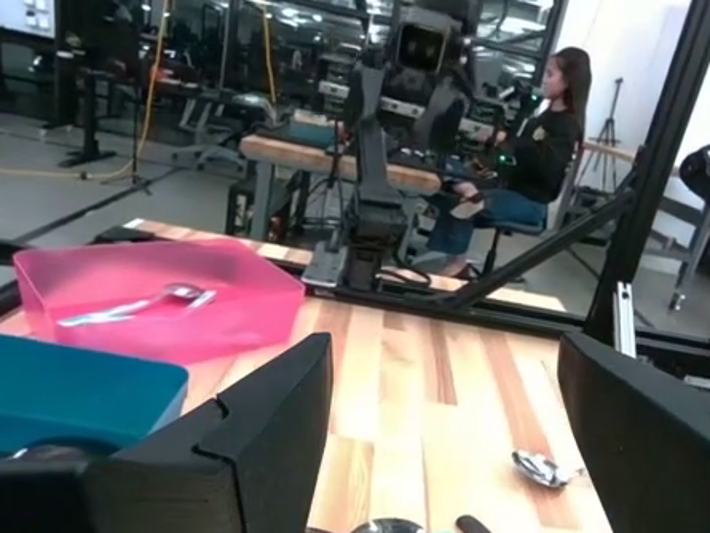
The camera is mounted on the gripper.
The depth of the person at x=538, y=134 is 7.6 feet.
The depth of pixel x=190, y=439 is 0.2 feet.
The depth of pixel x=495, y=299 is 2.7 feet.
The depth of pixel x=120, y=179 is 13.3 feet.
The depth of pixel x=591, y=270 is 13.5 feet.
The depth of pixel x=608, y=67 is 13.7 feet.
